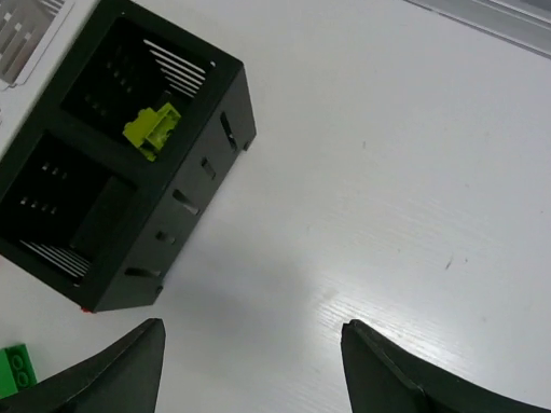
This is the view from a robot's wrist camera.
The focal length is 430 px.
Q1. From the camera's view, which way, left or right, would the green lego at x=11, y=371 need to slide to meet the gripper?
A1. right

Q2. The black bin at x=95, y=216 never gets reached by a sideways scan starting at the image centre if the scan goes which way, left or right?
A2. right

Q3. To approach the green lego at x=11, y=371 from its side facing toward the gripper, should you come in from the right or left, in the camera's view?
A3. right

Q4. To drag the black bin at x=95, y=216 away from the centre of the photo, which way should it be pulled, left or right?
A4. left

